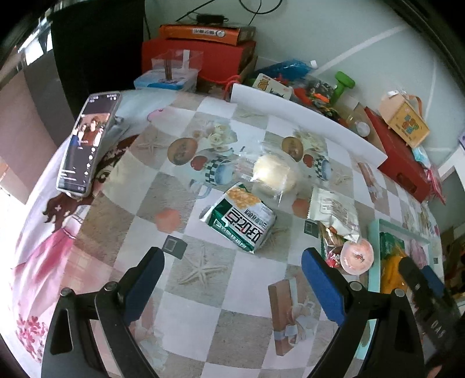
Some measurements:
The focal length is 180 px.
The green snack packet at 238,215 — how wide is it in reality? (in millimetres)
63 millimetres
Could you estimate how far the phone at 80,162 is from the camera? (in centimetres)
17.7 centimetres
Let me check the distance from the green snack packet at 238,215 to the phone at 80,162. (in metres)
0.227 metres
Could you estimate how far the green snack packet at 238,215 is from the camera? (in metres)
0.182 metres
